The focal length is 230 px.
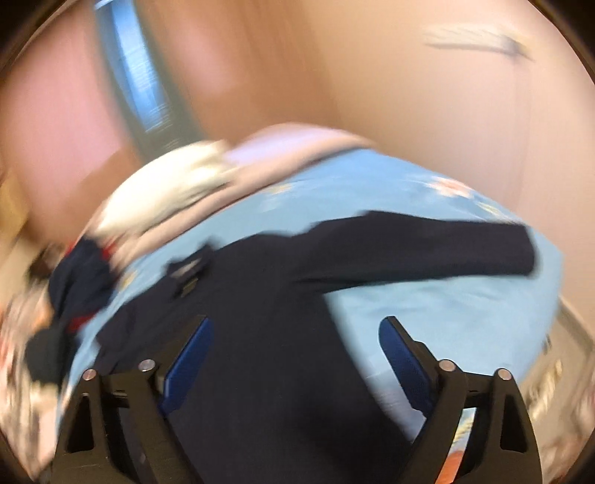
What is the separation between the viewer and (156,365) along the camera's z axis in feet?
0.23

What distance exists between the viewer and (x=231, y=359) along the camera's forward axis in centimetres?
28.9

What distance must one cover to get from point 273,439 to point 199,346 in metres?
0.20

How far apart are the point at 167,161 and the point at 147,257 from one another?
0.32 meters

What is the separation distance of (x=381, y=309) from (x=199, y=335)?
0.25 metres

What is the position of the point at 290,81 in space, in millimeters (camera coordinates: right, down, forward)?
(-39, -1106, 1152)

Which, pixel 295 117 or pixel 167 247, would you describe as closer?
pixel 167 247

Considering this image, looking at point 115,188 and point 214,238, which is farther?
point 115,188

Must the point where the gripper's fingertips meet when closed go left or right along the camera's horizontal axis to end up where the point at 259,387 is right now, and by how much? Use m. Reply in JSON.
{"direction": "left", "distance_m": 0.047}

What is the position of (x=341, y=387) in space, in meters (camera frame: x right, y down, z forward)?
(0.050, 0.148, 0.224)

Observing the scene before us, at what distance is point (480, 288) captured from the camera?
0.811 ft

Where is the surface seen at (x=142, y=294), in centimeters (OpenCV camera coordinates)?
(-37.1, 9.4, 45.8)

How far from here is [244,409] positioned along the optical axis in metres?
0.23

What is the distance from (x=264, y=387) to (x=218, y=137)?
4.536 feet

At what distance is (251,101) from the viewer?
3.807 ft

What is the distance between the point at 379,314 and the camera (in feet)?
0.93

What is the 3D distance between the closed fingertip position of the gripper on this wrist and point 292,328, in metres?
0.17

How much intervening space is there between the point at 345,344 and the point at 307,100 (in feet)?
4.97

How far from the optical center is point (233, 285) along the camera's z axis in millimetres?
389

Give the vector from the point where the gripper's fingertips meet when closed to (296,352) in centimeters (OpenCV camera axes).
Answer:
(-0.1, 8.3, 13.6)

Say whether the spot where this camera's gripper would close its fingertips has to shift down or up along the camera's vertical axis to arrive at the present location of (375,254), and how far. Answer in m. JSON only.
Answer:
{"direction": "up", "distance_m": 0.038}

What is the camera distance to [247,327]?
1.045 feet

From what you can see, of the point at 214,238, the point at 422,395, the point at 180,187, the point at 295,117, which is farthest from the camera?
the point at 295,117

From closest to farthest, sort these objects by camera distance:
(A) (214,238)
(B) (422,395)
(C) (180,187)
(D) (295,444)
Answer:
1. (B) (422,395)
2. (D) (295,444)
3. (A) (214,238)
4. (C) (180,187)

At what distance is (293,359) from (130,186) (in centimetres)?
73.8

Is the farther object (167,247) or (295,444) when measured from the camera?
(167,247)

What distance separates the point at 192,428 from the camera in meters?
0.22
